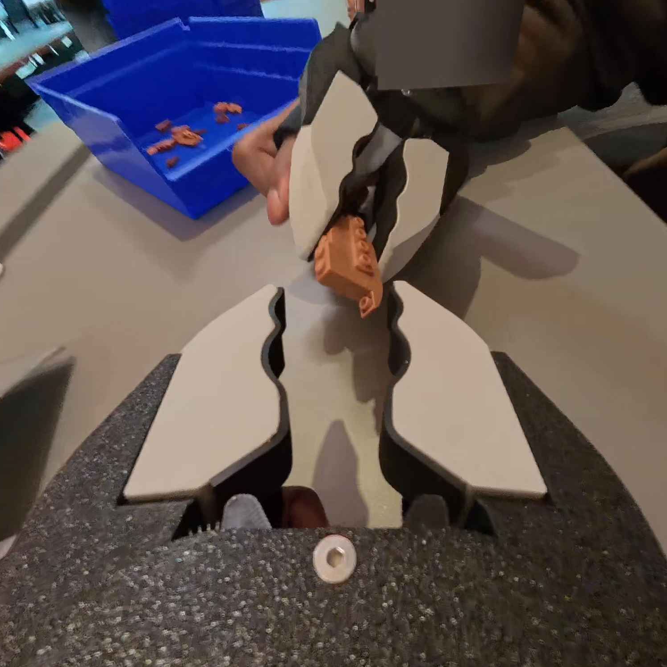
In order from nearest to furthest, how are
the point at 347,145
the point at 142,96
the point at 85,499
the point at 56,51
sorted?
the point at 85,499 < the point at 347,145 < the point at 142,96 < the point at 56,51

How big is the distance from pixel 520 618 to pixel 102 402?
258 mm

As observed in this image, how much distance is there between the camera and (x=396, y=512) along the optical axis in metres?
0.17

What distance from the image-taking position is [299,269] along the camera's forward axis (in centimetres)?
27.4

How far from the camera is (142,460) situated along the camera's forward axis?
0.07m

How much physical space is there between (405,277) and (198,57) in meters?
0.49

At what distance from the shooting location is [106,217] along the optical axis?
391 mm

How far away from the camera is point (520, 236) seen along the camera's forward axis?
9.67 inches

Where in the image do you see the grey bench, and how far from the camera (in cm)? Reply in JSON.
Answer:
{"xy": [560, 349], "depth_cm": 19.2}

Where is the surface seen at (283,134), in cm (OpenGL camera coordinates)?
(-2.5, 10.2, -17.6)

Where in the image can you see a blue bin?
(96, 103)

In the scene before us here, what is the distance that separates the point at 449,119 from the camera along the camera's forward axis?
0.601ft

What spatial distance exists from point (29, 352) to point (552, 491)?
13.74 inches

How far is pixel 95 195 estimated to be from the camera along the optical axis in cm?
42.9

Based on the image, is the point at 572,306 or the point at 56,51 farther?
the point at 56,51

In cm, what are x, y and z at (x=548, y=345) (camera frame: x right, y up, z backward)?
(11.8, -0.5, -19.5)

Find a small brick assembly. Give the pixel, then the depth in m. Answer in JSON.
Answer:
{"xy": [346, 263], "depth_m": 0.134}

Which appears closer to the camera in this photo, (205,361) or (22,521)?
(205,361)

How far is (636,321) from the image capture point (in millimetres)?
192

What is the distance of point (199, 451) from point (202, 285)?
23.8 centimetres
